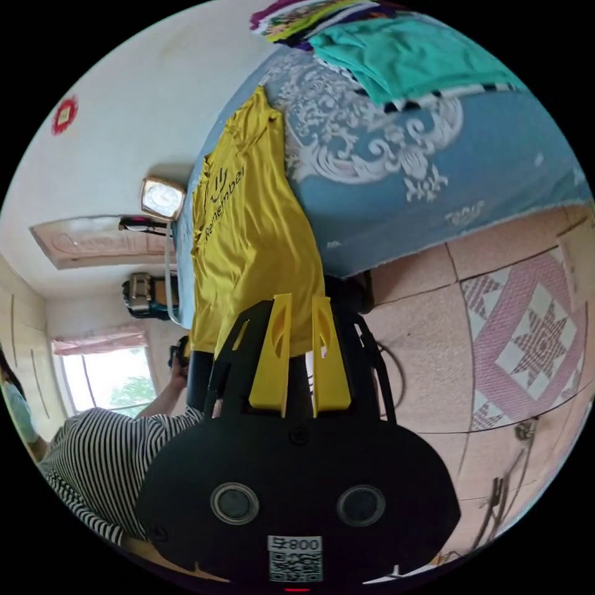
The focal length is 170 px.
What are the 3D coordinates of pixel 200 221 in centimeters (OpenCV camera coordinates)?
(-50.3, -39.4, 78.1)

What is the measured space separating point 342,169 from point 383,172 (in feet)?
0.202

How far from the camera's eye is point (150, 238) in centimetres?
189.0

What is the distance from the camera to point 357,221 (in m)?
0.272

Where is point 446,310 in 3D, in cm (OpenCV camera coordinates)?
(68.2, 5.7, 62.0)

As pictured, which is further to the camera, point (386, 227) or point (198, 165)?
point (198, 165)

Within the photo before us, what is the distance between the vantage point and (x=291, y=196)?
281 millimetres

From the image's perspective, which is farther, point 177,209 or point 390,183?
point 177,209

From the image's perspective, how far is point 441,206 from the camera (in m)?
0.206

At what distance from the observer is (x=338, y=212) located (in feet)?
0.875

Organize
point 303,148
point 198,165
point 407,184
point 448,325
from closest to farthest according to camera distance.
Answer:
point 407,184
point 303,148
point 448,325
point 198,165

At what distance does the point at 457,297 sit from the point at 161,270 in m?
3.954

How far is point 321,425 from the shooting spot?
0.152ft

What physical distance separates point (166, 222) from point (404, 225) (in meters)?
2.205

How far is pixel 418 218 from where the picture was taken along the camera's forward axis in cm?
24.7

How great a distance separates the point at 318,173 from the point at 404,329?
83.4 centimetres

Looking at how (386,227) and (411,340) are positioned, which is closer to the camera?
(386,227)

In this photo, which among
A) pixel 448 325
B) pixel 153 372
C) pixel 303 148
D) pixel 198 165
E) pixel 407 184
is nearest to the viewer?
pixel 407 184

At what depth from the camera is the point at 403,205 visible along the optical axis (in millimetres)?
222

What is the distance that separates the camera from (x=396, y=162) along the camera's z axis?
0.553 feet

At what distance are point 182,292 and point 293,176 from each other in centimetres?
143.9

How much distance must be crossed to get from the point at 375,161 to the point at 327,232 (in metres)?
0.153

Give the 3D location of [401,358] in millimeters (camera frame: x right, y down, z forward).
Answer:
(557, 321, 797)
